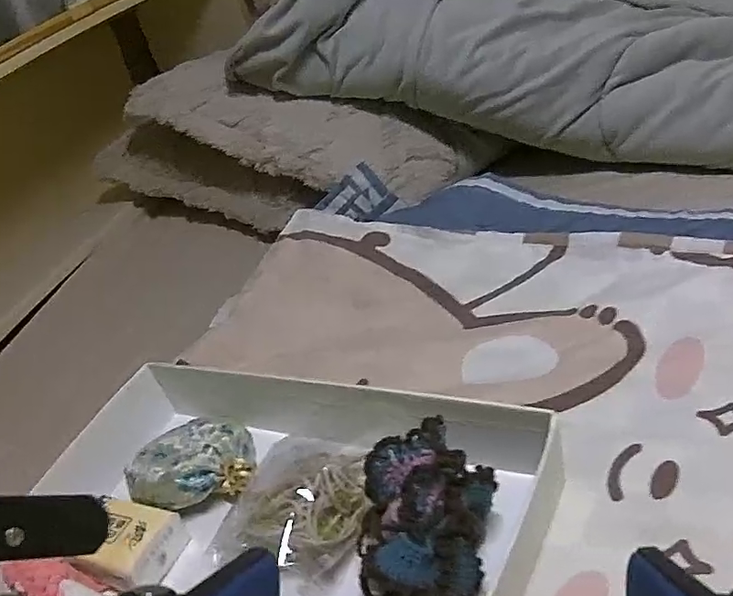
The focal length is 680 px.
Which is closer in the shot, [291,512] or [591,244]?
[291,512]

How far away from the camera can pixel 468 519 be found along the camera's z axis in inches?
11.60

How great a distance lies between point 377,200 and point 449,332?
20.8 cm

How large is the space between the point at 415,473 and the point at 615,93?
465 mm

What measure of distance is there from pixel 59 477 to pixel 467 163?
51.6 cm

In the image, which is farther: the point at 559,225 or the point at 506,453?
the point at 559,225

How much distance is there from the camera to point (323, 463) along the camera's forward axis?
365mm

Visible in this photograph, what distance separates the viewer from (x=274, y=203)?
0.74m

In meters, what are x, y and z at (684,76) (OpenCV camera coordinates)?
(0.293, -0.221, 0.579)

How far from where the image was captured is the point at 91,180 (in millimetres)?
1080

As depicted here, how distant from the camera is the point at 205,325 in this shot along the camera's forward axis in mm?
645

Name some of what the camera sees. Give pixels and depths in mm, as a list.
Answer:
- box [540,477]: 307 mm

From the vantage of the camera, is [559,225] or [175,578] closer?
[175,578]

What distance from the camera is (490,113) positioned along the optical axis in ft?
2.15

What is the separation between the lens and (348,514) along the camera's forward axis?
345 mm

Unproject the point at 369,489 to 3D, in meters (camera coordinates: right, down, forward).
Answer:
(0.000, 0.092, 0.321)

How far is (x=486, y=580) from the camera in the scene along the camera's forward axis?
31.3cm

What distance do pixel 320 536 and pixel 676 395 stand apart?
0.712 feet
